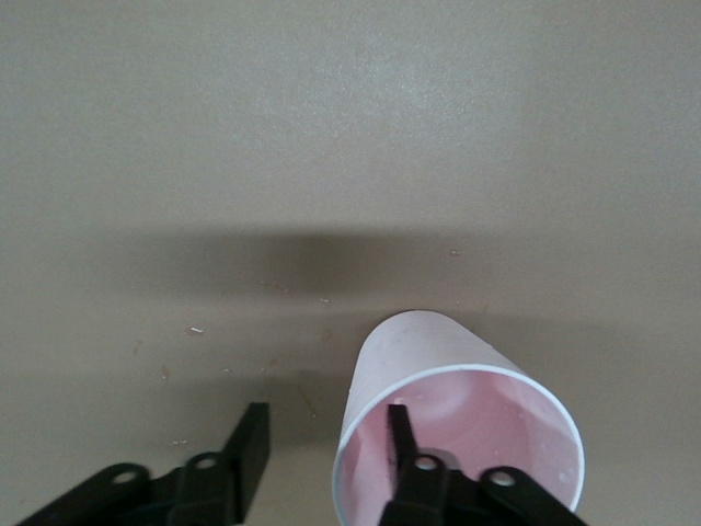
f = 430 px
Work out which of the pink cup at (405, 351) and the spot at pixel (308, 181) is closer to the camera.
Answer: pink cup at (405, 351)
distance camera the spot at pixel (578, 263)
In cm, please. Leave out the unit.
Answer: 19.8
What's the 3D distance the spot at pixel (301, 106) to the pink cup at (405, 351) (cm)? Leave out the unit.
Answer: 10.9
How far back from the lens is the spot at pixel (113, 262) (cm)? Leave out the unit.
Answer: 19.0
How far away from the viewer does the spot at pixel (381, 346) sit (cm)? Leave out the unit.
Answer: 17.1
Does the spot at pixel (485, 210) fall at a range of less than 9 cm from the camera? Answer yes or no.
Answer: No.
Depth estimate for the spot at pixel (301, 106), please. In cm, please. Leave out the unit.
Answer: 17.8
